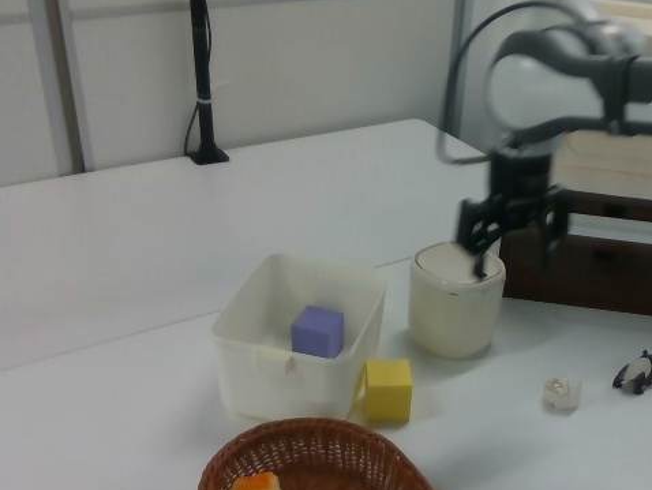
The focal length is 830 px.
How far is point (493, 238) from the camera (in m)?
0.99
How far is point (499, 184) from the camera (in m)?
0.95
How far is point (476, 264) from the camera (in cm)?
100.7
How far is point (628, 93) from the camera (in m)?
0.70
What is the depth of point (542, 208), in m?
1.00
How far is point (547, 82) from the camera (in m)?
0.74
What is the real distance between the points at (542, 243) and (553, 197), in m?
0.07
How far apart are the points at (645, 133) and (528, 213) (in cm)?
29.8
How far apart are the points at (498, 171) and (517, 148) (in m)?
0.04
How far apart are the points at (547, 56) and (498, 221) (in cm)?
27.1
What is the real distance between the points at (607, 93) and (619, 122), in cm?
2.6
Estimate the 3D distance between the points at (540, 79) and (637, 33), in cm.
14.4
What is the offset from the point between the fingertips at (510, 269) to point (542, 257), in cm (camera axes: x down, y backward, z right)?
-1.6, -0.9, 4.1
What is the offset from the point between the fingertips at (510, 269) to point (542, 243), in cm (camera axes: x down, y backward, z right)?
-3.3, -0.2, 4.0
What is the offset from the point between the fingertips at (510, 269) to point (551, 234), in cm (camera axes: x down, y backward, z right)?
-4.3, 1.7, 4.9
